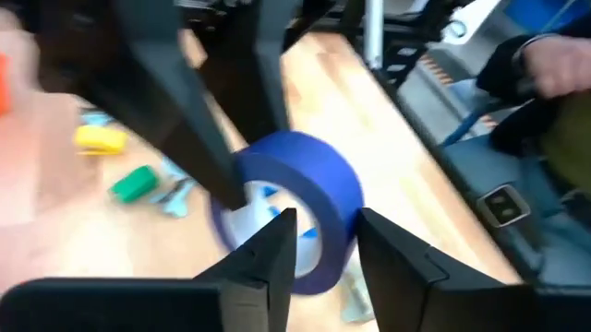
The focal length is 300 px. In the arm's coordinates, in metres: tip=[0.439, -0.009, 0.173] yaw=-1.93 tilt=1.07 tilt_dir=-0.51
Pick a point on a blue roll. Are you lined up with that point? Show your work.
Blue roll: at (290, 161)
Spot straight below the gripper: (325, 220)
Error right in the image ≈ -0.018 m
Error up in the image ≈ 0.008 m
Image right, in the arm's axes = (cos(yaw), sin(yaw)) = (cos(-1.93), sin(-1.93)) = (-0.352, -0.936)
Image up, in the arm's axes = (-sin(yaw), cos(yaw)) = (0.936, -0.352)
Move = error right × image right + error up × image up = -0.018 × (-0.352, -0.936) + 0.008 × (0.936, -0.352) = (0.014, 0.014) m
Goal = tip + move = (0.439, -0.009) + (0.014, 0.014) = (0.453, 0.005) m
Length of the move = √(0.014² + 0.014²) = 0.01980 m
Lined up (within 0.02 m)? 0.01980 < 0.02, so yes
